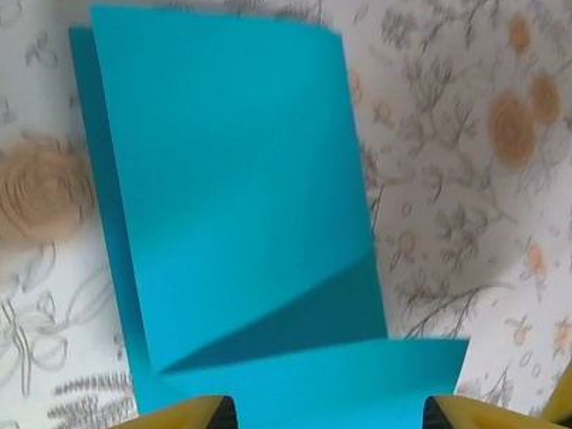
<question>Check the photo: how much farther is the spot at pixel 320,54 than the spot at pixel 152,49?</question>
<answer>Estimated 3.4 centimetres.</answer>
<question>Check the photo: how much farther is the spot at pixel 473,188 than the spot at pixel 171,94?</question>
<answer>Estimated 8.6 centimetres.</answer>
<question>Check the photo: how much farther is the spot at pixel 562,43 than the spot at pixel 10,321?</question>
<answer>Estimated 16.6 centimetres.</answer>
